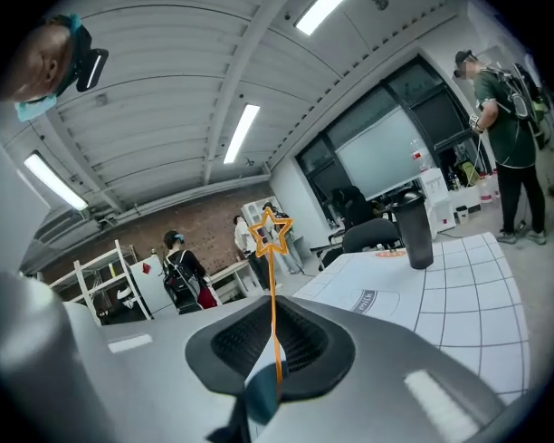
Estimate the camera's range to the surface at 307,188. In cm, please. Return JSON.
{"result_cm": 321.2}

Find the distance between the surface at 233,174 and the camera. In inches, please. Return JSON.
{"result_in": 134.9}

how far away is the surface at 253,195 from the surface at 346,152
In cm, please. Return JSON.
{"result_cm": 249.3}

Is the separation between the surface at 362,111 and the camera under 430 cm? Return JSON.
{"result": true}

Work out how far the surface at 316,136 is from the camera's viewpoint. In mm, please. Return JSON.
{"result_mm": 2812}

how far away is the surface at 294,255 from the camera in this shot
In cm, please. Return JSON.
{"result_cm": 277.6}

